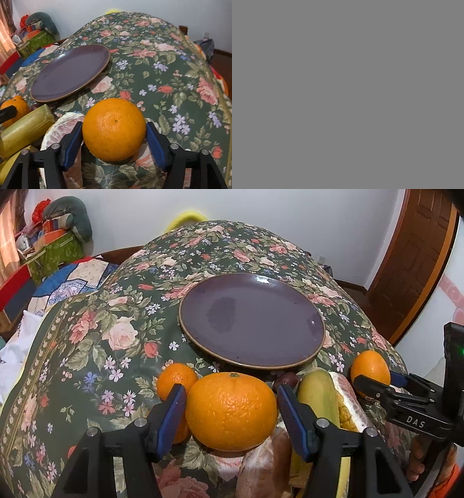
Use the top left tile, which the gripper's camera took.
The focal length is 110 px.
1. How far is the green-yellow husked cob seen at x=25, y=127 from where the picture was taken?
About 10.1 centimeters.
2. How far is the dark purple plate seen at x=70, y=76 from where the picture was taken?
About 21.9 centimeters.
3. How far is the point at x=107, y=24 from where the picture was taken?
About 43.3 centimeters.
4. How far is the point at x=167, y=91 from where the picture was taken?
About 15.8 centimeters.
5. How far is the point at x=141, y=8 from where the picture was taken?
About 101.6 centimeters.
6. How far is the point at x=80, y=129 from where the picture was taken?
About 10.0 centimeters.
